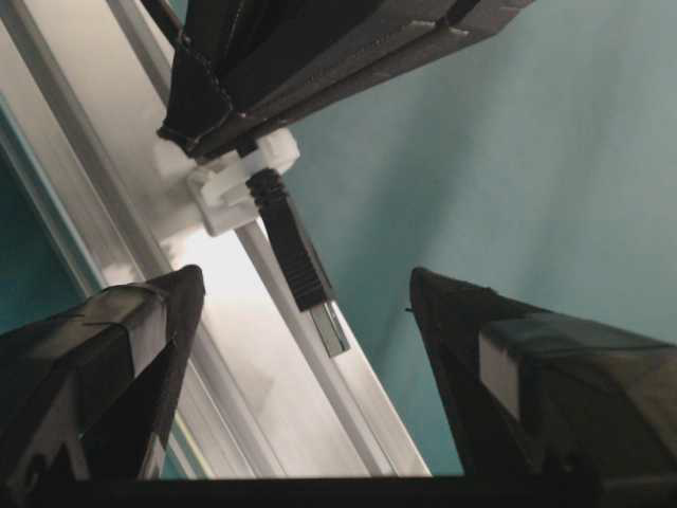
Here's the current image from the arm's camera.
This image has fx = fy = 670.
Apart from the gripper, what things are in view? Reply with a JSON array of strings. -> ["black connector with a metal tip", "white plastic clip", "silver metal rail", "teal surface"]
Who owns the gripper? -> Can't tell from the photo.
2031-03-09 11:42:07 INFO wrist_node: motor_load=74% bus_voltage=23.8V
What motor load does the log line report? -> The log line reports a motor load of 74%.
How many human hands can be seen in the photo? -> There are no human hands in the photo.
Give the 3D distance separating the spot at pixel (548, 249) and the spot at pixel (428, 458). Use cm. -> 10.9
